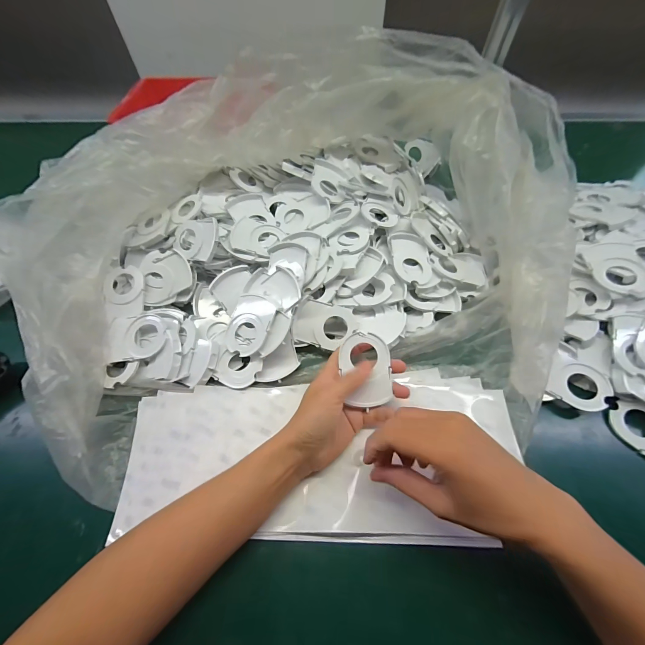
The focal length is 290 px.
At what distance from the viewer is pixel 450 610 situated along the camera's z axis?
24.4cm

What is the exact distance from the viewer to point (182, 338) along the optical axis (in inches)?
13.88

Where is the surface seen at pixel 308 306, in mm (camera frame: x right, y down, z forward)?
(-18, -20, 363)

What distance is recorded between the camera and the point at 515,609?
0.236 metres

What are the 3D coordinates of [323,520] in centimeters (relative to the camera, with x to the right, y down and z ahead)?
(0.1, 18.7, 27.2)

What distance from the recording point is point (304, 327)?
35.8cm

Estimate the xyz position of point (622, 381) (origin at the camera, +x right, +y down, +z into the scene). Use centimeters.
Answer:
(32.6, 6.4, 31.3)

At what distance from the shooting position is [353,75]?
0.365 meters

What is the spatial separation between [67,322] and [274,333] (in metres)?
0.218

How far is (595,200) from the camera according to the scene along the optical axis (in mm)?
445

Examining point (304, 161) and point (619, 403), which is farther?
point (304, 161)

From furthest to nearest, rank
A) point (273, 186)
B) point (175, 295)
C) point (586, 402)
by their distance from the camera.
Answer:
point (273, 186), point (175, 295), point (586, 402)

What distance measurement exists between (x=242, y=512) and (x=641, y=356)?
0.442m

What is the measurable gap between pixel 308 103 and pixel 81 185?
31.2 centimetres

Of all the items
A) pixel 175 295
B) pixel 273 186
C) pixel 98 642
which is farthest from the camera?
pixel 273 186

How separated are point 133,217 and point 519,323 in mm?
506

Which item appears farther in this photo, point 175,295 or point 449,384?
point 175,295

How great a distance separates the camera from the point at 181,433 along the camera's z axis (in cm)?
31.4

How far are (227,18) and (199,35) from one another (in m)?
0.093

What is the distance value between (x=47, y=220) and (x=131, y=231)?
8.9 centimetres

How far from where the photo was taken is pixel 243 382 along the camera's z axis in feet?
1.102

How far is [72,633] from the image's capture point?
191 millimetres
